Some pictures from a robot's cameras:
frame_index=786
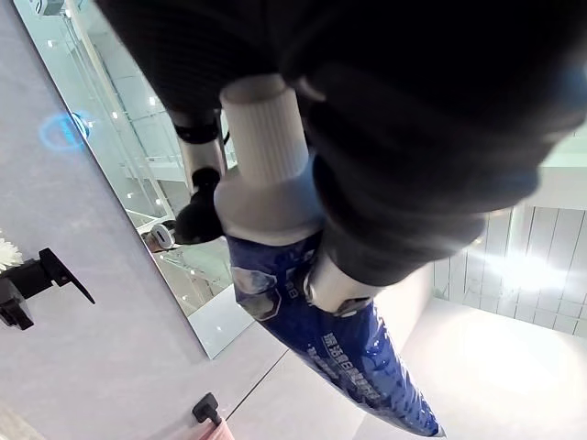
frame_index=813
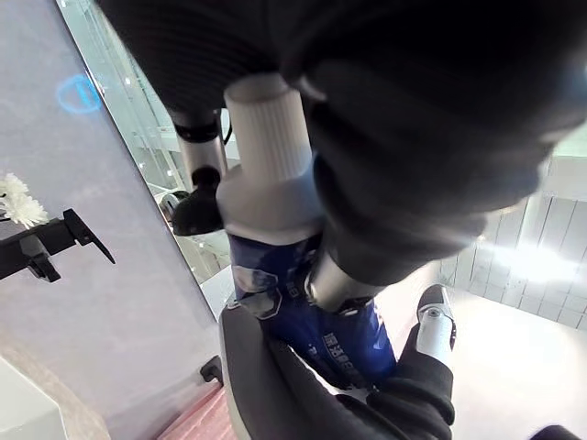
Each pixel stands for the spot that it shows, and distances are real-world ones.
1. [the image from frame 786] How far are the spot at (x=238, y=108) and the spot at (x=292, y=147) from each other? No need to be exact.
2 cm
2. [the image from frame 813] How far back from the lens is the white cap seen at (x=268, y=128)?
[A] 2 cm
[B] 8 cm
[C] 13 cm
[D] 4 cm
B
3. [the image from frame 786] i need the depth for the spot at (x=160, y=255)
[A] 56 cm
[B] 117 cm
A
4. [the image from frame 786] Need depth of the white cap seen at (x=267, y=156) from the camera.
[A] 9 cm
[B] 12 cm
A
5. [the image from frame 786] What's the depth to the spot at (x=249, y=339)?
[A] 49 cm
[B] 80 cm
B
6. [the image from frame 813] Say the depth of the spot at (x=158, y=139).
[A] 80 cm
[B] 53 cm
B
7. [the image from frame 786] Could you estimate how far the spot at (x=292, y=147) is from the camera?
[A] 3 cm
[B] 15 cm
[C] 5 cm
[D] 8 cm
D
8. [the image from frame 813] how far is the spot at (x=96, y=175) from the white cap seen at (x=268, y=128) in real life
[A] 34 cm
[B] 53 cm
B
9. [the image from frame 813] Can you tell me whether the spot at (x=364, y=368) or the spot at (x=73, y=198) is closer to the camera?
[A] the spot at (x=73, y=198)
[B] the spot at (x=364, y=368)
B
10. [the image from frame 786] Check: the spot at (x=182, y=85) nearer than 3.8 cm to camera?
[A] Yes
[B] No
B
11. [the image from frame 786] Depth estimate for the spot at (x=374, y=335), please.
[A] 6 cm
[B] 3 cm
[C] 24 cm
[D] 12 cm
D
